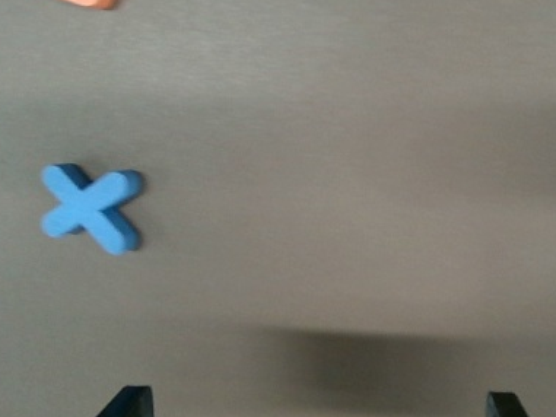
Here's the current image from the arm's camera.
Given 6 inches, is pixel x=110, y=150 nearer the camera than that?
No
Given 17 inches, is pixel x=278, y=43 nearer the camera than that?
Yes
Given 2.4 inches, is pixel x=130, y=398 nearer the camera than that?
No
Given 10 inches, is pixel x=421, y=204 nearer the camera than that?
Yes
Given 17 inches, is pixel x=302, y=80 nearer the camera than that?
Yes
Given 20 inches, is pixel x=231, y=13 nearer the camera than that?
Yes
If I'm looking through this camera, how far away is pixel x=372, y=311, in inches? A rough figure will do. Number only.
7
